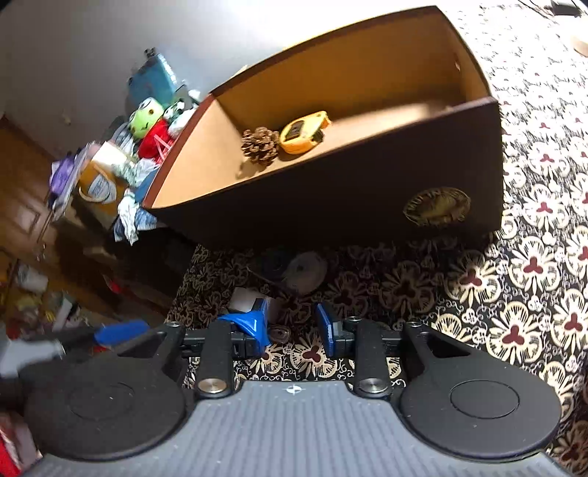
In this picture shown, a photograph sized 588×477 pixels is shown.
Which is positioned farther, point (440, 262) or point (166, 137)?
point (166, 137)

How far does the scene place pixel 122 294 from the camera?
1400 millimetres

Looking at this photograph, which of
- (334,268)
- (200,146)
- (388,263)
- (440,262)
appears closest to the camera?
(440,262)

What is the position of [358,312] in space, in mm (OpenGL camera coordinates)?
(47, -55, -195)

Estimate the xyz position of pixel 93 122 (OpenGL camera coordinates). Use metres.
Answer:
(-1.043, 0.602, -1.034)

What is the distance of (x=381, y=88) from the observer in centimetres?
27.9

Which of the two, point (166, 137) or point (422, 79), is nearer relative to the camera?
point (422, 79)

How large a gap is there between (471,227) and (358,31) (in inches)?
8.91

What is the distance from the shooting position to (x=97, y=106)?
3.002 ft

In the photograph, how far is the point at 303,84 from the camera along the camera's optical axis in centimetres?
30.2

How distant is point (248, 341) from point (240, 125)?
0.364 m

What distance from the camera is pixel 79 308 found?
1563mm

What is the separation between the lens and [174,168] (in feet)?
0.968

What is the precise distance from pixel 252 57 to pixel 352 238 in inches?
26.64

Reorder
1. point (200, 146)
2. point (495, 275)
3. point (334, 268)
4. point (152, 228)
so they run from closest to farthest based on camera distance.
1. point (495, 275)
2. point (334, 268)
3. point (200, 146)
4. point (152, 228)

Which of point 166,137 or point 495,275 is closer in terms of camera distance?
point 495,275

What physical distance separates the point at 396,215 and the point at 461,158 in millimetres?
60

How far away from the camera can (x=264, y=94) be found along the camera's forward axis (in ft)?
1.077

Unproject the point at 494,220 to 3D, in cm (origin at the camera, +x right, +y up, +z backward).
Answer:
(13.3, 1.2, -14.7)

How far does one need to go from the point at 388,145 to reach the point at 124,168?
0.787 metres

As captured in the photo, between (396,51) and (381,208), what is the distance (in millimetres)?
204

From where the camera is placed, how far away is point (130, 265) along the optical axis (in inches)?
41.50

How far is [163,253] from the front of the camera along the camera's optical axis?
116.1cm
